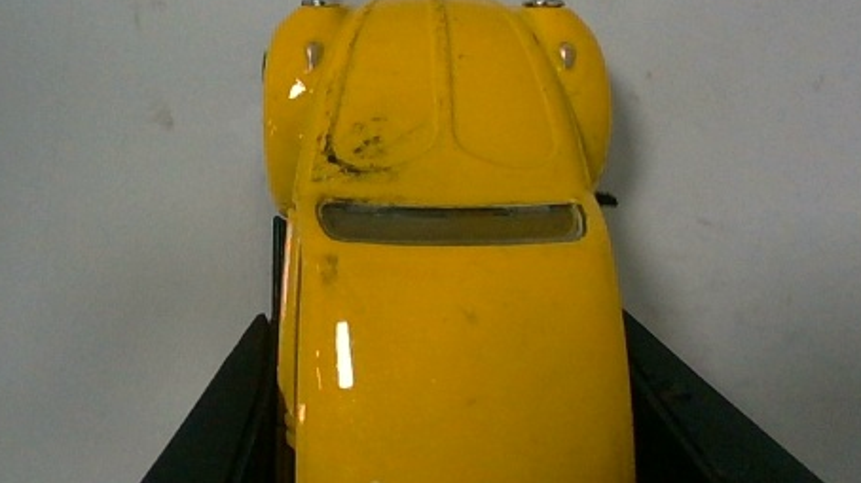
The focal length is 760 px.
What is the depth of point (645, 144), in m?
0.12
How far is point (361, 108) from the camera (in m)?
0.09
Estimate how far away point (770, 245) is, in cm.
11.6
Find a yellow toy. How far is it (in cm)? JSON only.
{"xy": [459, 465], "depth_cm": 7.1}
